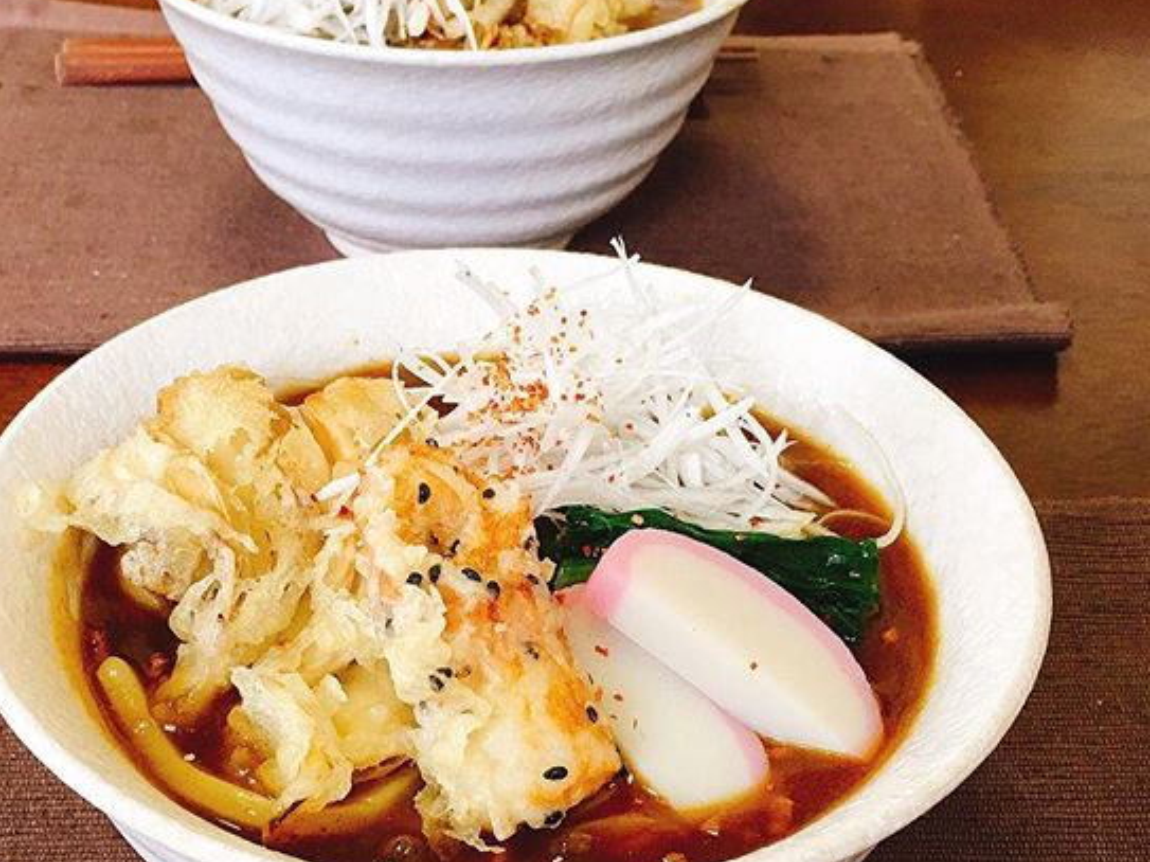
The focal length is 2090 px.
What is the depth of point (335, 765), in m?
0.408
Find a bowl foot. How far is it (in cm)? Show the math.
Position in the image: (375, 248)
Edges: (331, 244), (570, 240)
Size in pixels = √((570 - 331)² + (244 - 240)²) = 239 px
Physical size ≈ 7.0 cm
Distance = focal length × physical size / size in pixels = 2090 × 7.0 / 239 = 61.2 cm
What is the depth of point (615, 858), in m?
0.411
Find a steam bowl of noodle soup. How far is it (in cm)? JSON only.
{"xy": [515, 555], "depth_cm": 41.7}
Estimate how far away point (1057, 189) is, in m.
0.671
